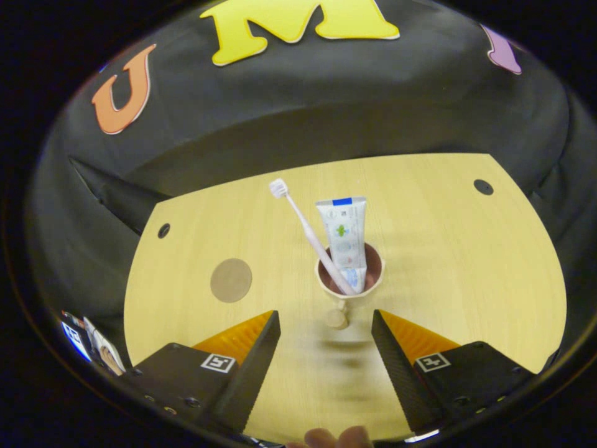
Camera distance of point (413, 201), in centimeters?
36.7 centimeters from the camera.
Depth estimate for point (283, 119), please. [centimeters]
I'd estimate 38.6 centimeters.
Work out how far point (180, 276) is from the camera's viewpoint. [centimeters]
Roughly 37.9 centimeters from the viewpoint.
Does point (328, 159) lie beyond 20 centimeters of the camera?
yes
